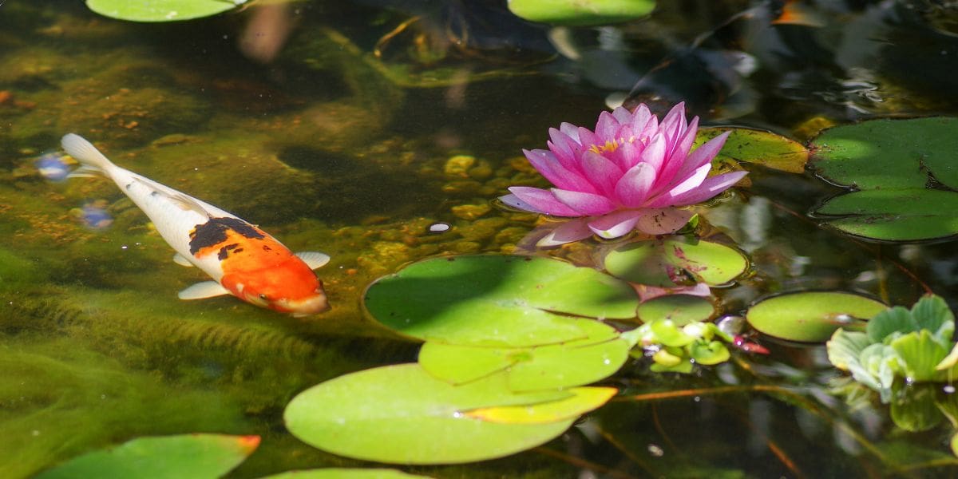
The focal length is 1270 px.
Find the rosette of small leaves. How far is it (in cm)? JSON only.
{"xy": [679, 345], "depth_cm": 62.7}
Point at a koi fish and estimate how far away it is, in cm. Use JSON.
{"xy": [215, 243], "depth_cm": 71.0}
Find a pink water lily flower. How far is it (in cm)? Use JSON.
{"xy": [623, 174], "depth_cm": 71.1}
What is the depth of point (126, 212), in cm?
79.5
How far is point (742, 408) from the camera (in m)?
0.609
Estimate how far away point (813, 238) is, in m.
0.719
